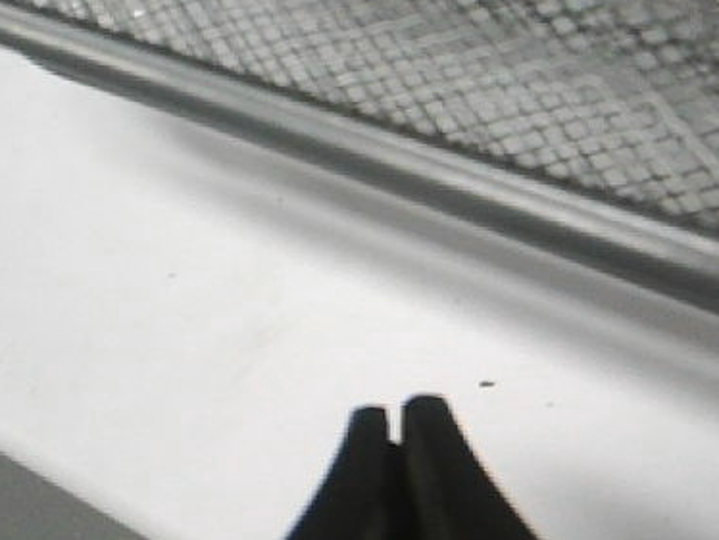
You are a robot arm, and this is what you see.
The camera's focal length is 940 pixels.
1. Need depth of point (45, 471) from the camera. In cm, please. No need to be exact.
Around 23 cm.
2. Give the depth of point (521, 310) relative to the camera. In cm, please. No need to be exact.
I'd say 19 cm.
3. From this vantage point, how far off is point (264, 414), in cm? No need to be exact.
Approximately 21 cm.
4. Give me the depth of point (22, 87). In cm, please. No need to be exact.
It's roughly 25 cm from the lens.
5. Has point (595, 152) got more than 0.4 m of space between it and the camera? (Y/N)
N.
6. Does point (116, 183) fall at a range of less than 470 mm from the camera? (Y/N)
Y.
